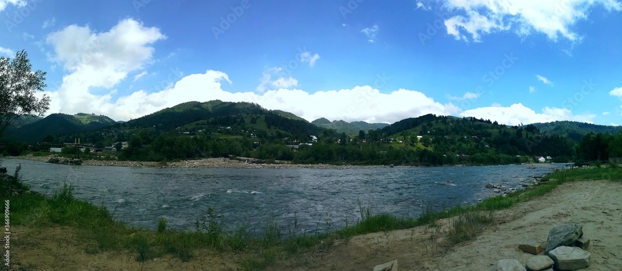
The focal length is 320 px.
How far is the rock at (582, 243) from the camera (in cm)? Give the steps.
Opposite edges: (575, 240), (589, 245)
Real size: about 25.8 cm
Size in the image = sqrt((589 - 575)^2 + (245 - 240)^2) = 15 px
Depth = focal length * real size / size in the image = 320 * 25.8 / 15 = 550.4 cm
